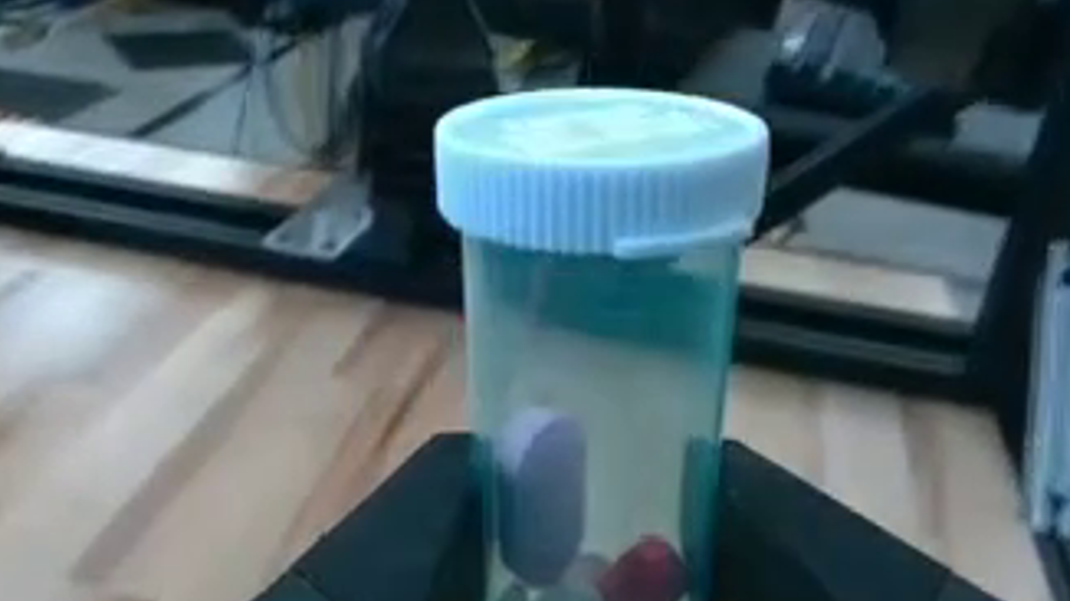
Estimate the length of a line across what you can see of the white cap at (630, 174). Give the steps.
Physical size ≈ 2.6 cm
Opposite edges: (438, 174), (766, 174)
Size in the image = 766 - 438 = 328 px
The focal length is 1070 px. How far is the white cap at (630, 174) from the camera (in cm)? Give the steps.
Distance = focal length × physical size / size in the image = 1070 × 2.6 / 328 = 8.5 cm
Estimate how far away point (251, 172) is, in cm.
79.9
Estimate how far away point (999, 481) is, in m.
0.541
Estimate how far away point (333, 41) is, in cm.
97.7
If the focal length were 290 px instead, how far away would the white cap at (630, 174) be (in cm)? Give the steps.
Distance = focal length × physical size / size in the image = 290 × 2.6 / 328 = 2.3 cm
